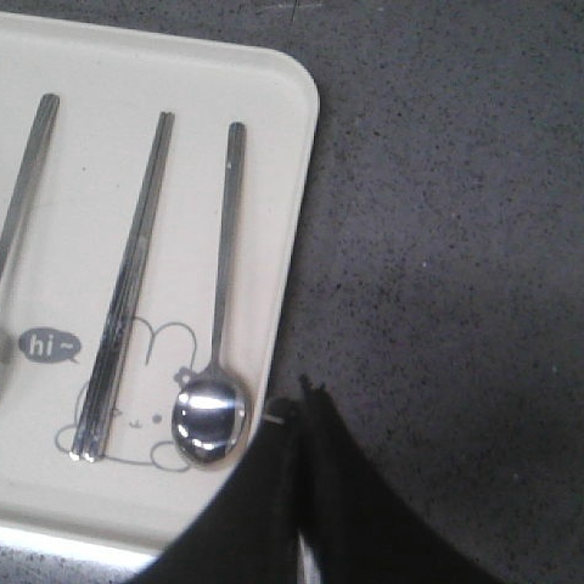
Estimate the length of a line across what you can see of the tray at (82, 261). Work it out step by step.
Actual size ≈ 26.4 cm
Edges: (46, 530), (115, 29)
Size in pixels = √((115 − 46)² + (530 − 29)²) = 506 px
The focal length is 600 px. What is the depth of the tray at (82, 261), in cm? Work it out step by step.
Depth = focal length × actual size / size in pixels = 600 × 26.4 / 506 = 31.3 cm
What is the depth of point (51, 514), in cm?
28.1
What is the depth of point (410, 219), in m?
0.32
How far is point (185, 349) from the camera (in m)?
0.30
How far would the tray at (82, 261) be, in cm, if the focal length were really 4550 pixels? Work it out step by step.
Depth = focal length × actual size / size in pixels = 4550 × 26.4 / 506 = 237.4 cm
